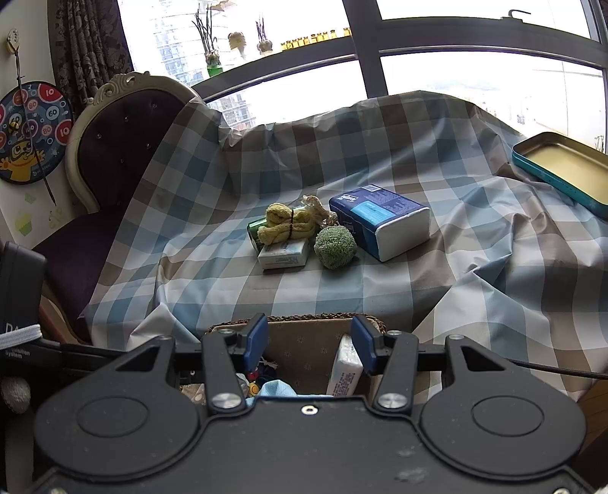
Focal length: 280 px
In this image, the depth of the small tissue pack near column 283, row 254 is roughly 17.3 in.
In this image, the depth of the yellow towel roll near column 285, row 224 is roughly 17.8 in.
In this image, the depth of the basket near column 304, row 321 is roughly 13.0 in.
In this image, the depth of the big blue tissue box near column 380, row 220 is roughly 15.2 in.
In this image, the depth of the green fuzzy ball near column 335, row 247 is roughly 15.5 in.
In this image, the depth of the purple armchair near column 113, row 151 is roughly 26.9 in.
